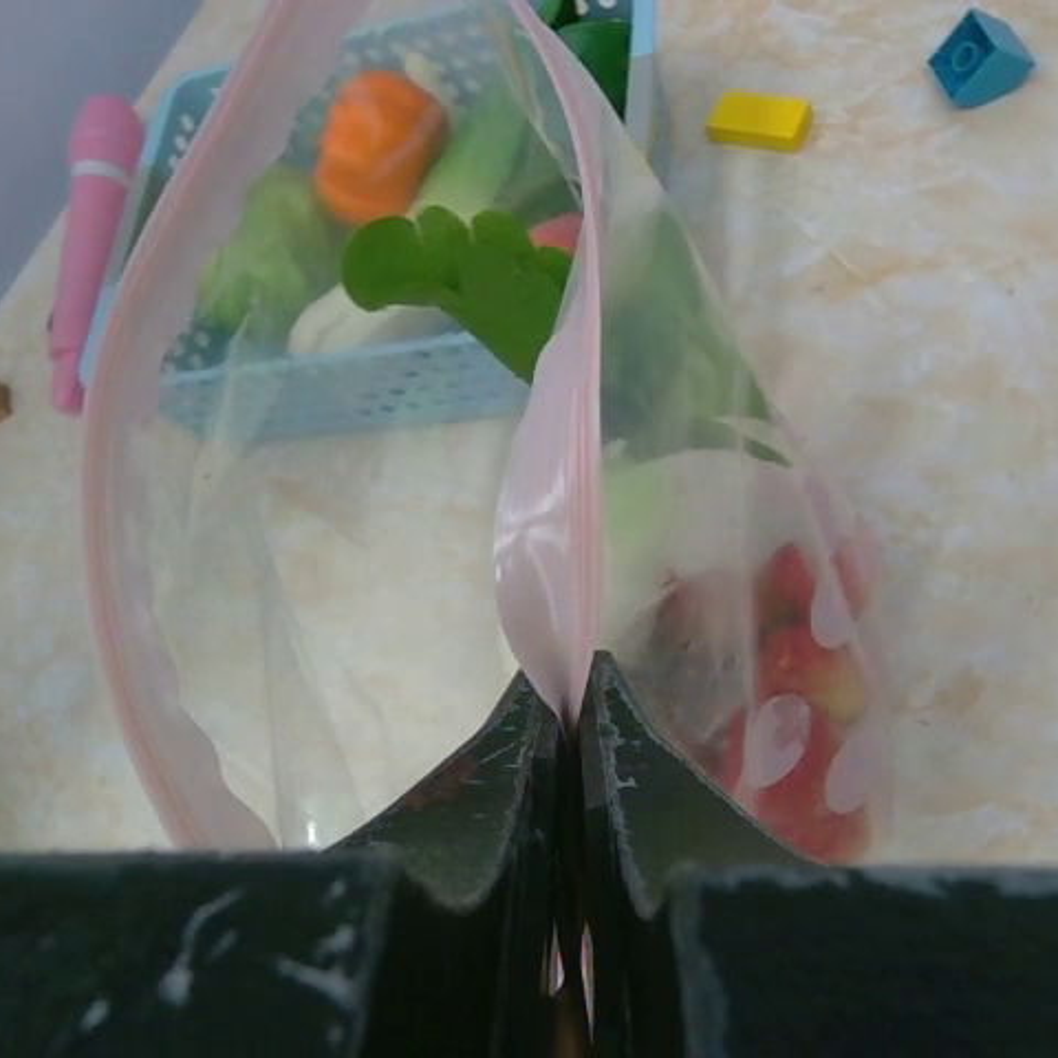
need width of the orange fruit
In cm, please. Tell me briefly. The orange fruit is approximately 5.4 cm in width.
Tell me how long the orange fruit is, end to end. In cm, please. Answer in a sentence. The longest measurement of the orange fruit is around 7.7 cm.
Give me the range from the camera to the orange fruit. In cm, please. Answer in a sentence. The image puts the orange fruit at a depth of 46.8 cm.
